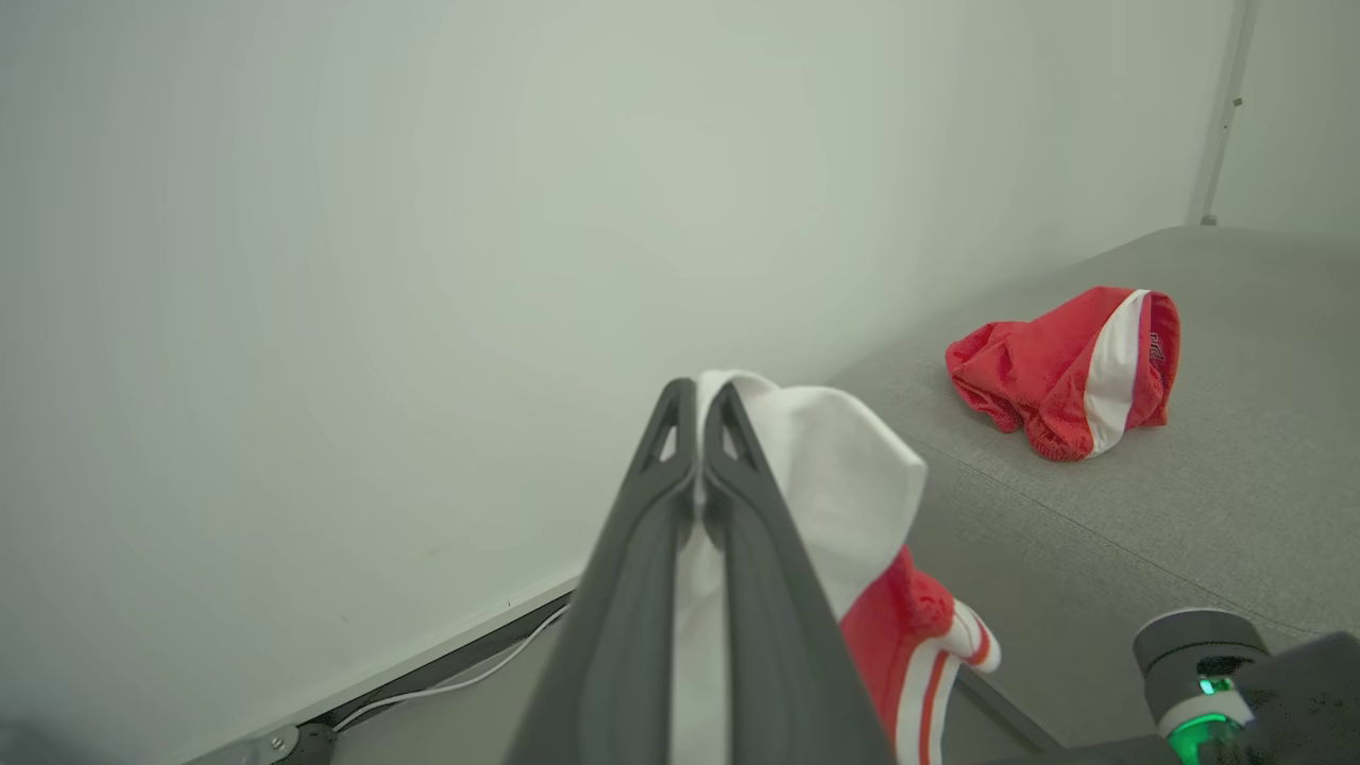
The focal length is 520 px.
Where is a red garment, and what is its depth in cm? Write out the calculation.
Pixel: (1065, 373)
Endpoints: (1052, 312), (1100, 452)
Size in the image = sqrt((1100 - 1052)**2 + (452 - 312)**2) = 148 px
True size ~ 12.3 cm
Depth = focal length * true size / size in the image = 520 * 12.3 / 148 = 43.2 cm
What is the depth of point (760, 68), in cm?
58.6
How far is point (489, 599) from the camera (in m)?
0.644
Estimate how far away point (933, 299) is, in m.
0.915
